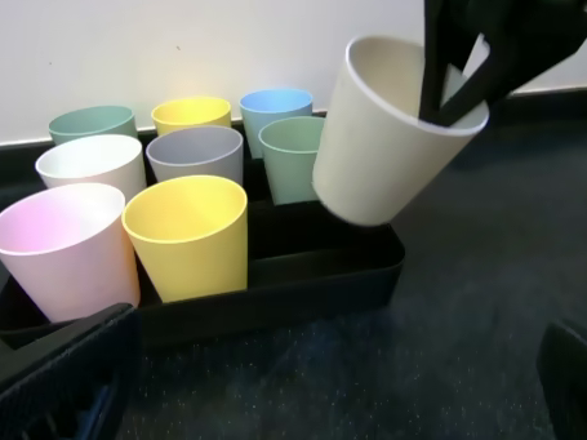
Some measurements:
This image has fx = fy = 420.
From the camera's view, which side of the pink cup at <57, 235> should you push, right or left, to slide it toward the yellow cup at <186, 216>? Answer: Left.
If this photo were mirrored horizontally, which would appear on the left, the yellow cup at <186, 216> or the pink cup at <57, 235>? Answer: The yellow cup.
